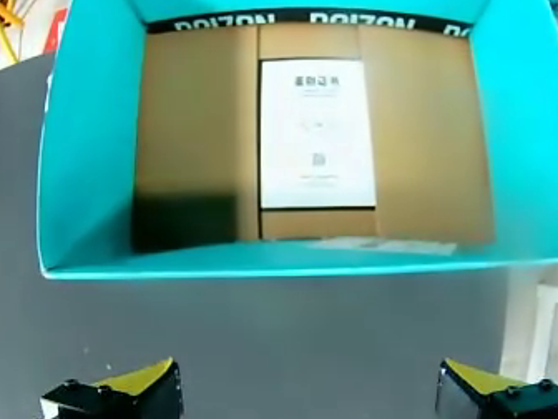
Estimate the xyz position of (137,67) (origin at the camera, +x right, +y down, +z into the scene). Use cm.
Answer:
(-16.5, -16.5, 35.8)

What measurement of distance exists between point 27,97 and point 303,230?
1.444ft

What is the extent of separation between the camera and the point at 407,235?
0.336 metres

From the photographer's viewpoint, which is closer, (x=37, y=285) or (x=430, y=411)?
(x=430, y=411)

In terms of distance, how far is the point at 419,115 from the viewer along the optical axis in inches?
13.55

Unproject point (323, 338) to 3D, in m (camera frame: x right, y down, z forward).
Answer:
(0.043, 0.130, 0.336)

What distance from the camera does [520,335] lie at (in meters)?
0.476

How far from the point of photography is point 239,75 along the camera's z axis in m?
0.365

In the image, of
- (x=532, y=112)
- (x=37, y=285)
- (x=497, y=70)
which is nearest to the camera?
(x=532, y=112)

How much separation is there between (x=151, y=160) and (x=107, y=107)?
0.081 m

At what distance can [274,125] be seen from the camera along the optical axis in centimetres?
35.8

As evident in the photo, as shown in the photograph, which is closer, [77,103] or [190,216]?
[77,103]

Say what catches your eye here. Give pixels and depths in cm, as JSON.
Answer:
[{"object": "teal cardboard shoebox", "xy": [92, 118], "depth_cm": 27.5}]

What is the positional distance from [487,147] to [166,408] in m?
0.381

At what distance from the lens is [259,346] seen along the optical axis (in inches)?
13.41

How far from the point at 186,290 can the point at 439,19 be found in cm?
40.6

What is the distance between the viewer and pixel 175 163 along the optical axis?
1.182 ft

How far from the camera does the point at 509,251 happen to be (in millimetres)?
300
